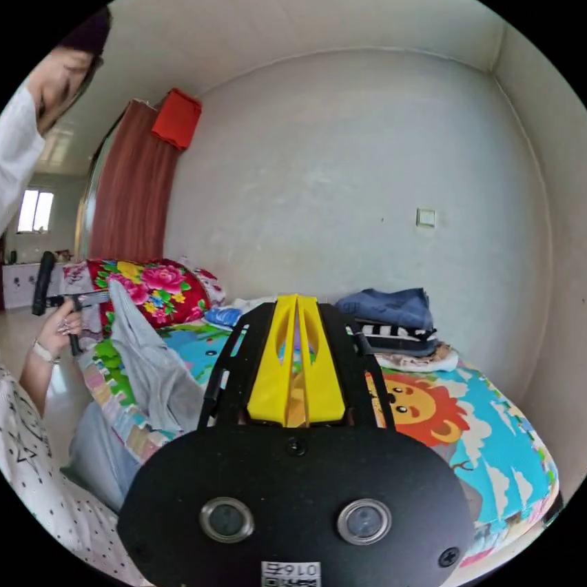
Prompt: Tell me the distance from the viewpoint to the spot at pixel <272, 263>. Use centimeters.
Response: 142.4 cm

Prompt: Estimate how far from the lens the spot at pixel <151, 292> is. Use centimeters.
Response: 103.2 cm

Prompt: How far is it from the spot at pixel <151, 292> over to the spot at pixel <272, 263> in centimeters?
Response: 85.7 cm

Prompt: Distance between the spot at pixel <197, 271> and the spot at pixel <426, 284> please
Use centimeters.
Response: 167.2 cm

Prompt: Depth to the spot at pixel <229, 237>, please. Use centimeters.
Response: 153.0 cm

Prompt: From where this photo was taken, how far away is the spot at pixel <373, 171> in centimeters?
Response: 109.5 cm

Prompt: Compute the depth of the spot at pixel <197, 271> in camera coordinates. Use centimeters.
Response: 145.9 cm

